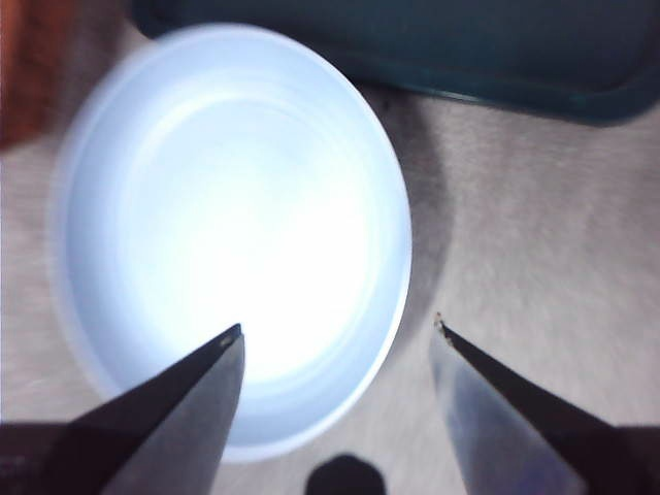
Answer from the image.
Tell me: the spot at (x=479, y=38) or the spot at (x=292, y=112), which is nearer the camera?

The spot at (x=479, y=38).

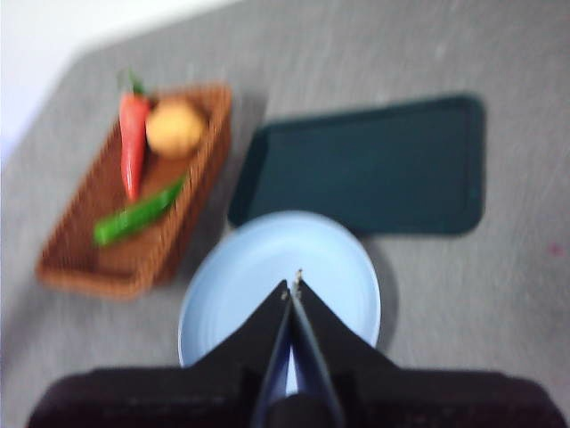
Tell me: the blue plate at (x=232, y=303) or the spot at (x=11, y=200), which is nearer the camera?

The blue plate at (x=232, y=303).

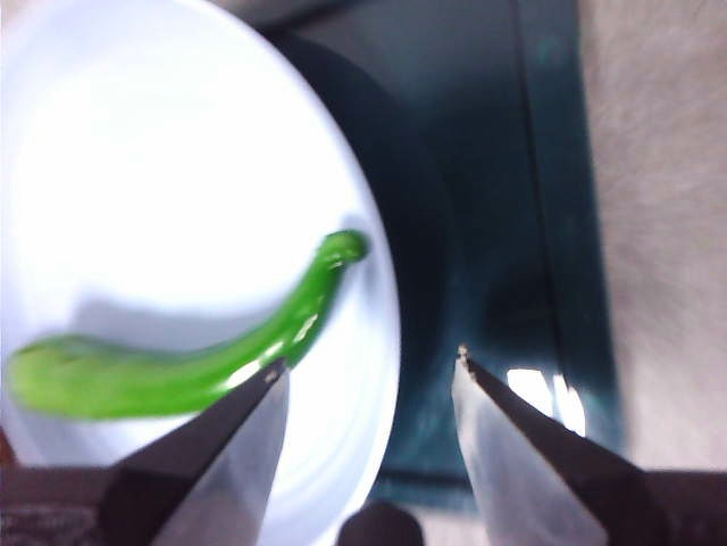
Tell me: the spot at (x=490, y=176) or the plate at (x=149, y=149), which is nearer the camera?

The spot at (x=490, y=176).

